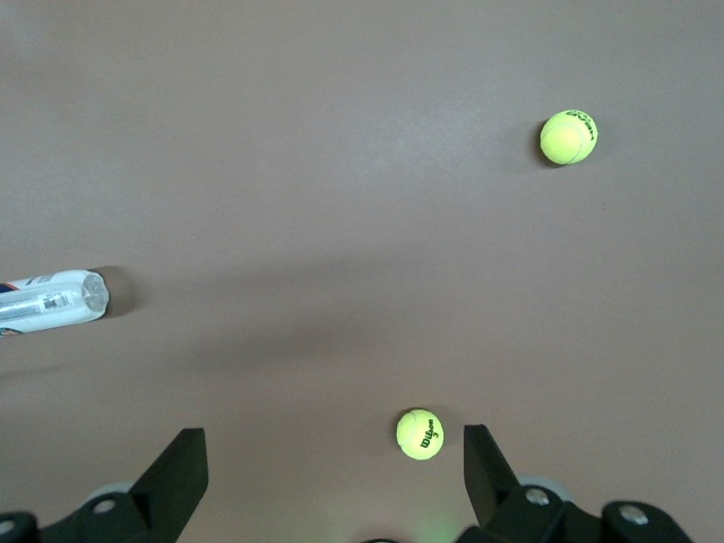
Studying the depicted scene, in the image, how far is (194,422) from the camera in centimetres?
67.5

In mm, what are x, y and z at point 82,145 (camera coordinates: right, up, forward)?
(-391, 177, 599)

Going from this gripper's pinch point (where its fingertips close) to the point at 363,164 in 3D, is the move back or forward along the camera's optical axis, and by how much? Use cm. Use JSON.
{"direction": "forward", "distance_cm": 43.5}

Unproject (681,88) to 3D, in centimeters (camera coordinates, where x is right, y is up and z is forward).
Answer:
(41.9, 24.4, 57.3)

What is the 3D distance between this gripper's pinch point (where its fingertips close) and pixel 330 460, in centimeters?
57.2

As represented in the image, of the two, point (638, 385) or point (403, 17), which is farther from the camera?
point (638, 385)

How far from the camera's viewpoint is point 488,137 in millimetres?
590

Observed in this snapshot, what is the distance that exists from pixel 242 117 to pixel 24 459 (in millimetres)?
641

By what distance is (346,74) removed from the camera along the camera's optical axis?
57.7 cm

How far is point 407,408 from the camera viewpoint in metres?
0.67

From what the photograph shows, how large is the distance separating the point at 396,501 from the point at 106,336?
51.6 centimetres

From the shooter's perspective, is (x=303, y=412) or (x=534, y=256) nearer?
(x=534, y=256)

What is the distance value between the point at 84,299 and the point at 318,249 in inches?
12.50

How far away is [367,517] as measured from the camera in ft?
2.31

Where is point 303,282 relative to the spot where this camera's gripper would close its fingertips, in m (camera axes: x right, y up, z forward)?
(-0.077, 0.047, 0.467)

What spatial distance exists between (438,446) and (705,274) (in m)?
0.45

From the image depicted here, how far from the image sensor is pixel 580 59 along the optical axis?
0.57 metres

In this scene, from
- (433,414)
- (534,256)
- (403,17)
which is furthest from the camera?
(433,414)

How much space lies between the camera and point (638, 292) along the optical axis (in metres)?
0.63

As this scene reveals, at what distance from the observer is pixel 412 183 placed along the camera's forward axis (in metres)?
0.60

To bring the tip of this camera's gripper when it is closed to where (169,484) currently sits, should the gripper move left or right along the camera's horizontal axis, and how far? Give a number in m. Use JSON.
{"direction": "left", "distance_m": 0.044}

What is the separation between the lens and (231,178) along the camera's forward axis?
60.5cm

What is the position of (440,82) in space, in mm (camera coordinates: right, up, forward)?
(101, 253, 577)

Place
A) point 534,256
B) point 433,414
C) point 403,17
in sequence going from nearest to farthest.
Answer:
point 403,17 → point 534,256 → point 433,414

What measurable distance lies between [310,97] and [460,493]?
0.64 metres

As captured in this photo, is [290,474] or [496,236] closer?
[496,236]

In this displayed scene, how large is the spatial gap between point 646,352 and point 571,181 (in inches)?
11.04
